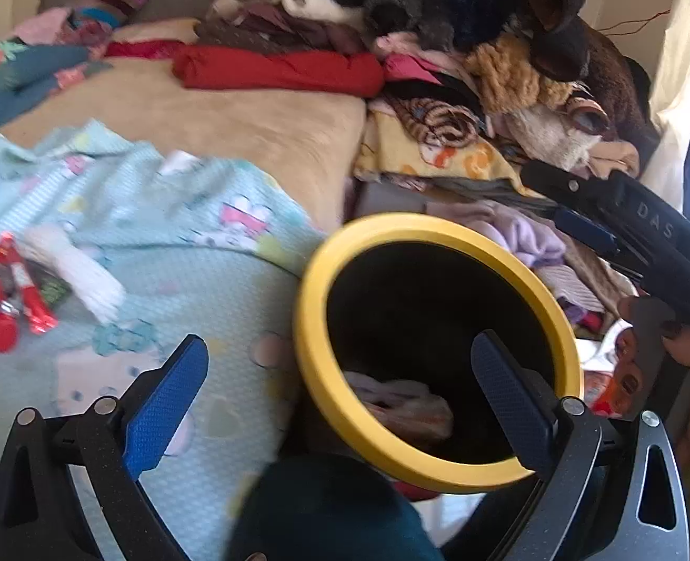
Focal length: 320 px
quick check: point 228,333 or point 429,158 closer to cam?
Options: point 429,158 | point 228,333
Answer: point 228,333
Depth to the pale blue cartoon-print blanket located at 136,242, please.
Options: 25 cm | 35 cm
Answer: 25 cm
distance from camera to point 290,334?
Options: 13 cm | 50 cm | 26 cm | 97 cm
Answer: 26 cm
How far is point 600,326 from me, looking through this camera?
Options: 12 cm | 51 cm | 106 cm | 25 cm
Answer: 51 cm
